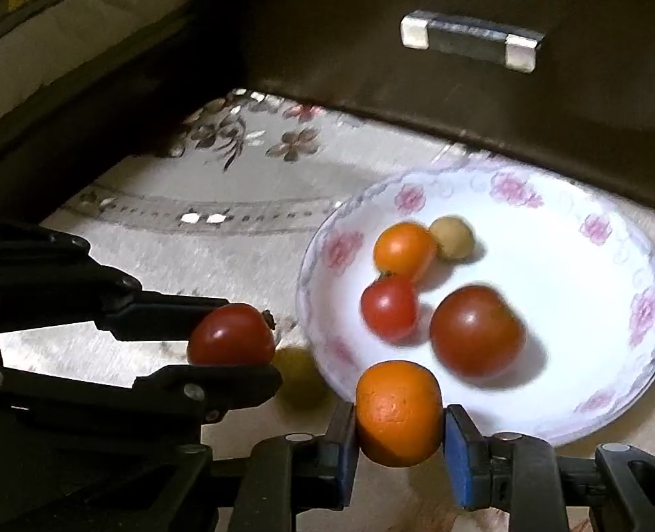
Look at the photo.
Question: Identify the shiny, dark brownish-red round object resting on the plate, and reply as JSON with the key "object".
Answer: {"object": "tomato"}

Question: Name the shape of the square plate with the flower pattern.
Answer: The plate with the flower pattern is round, not square.

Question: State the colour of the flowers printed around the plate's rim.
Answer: Pink

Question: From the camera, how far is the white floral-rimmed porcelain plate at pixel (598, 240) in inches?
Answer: 9.4

